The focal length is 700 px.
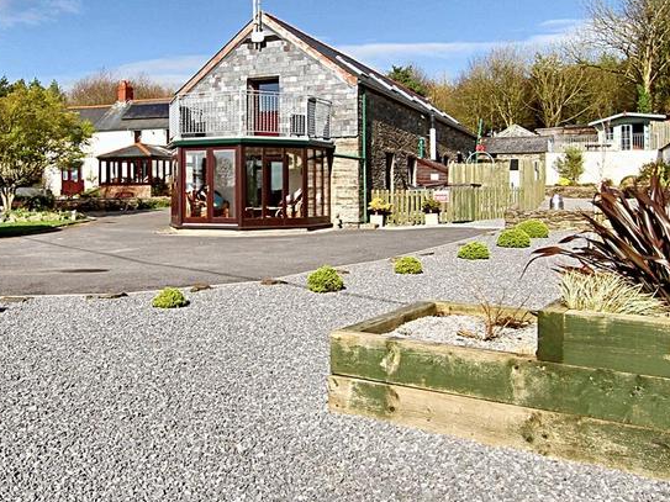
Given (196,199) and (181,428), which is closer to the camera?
(181,428)

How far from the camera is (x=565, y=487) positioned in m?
3.70

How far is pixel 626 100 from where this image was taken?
1851 inches

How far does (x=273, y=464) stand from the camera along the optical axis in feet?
13.0

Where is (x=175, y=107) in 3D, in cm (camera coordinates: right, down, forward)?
(-521, -468, 2214)

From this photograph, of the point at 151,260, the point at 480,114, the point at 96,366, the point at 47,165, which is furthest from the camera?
the point at 480,114

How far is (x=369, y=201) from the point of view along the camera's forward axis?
75.9ft

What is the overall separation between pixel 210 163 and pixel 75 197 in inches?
634

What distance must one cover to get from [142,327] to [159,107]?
37.9 meters

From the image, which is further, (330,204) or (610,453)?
(330,204)

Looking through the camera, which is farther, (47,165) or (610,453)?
(47,165)

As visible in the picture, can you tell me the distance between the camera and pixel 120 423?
14.7 ft

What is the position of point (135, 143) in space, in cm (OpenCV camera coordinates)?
(-1146, -615, 3880)

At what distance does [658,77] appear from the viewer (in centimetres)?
4422

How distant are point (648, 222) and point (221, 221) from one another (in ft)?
53.9

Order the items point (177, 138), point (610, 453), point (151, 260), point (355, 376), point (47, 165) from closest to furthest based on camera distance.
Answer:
point (610, 453), point (355, 376), point (151, 260), point (177, 138), point (47, 165)

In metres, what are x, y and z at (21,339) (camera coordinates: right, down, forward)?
(-2.94, 0.83, 6.44)

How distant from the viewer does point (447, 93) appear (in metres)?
54.4

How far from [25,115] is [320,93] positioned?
1094 centimetres

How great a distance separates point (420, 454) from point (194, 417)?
58.2 inches

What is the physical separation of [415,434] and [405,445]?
0.49 feet

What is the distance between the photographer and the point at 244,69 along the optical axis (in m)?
23.7

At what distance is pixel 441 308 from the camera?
613 centimetres
